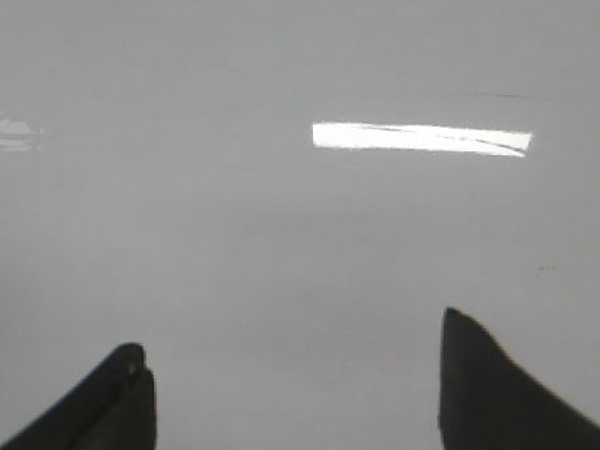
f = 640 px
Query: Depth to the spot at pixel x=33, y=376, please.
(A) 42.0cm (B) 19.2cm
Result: A
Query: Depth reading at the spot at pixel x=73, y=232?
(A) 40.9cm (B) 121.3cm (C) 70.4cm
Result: A
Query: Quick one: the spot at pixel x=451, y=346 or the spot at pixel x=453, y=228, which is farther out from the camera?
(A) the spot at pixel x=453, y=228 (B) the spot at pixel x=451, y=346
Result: A
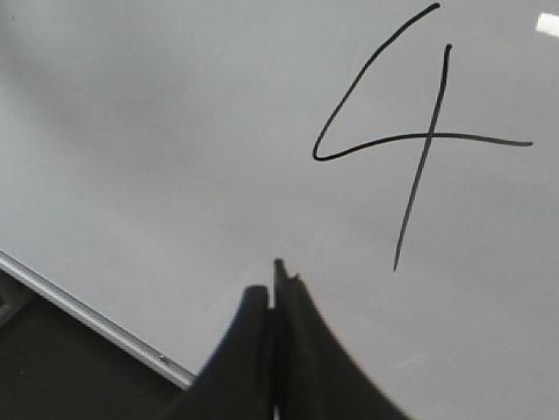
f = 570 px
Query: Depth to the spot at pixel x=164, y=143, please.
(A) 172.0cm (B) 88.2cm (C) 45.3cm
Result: C
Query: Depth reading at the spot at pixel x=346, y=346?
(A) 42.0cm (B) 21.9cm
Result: A
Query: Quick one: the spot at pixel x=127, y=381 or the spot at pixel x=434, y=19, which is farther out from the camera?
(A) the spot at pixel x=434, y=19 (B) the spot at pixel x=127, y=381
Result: B
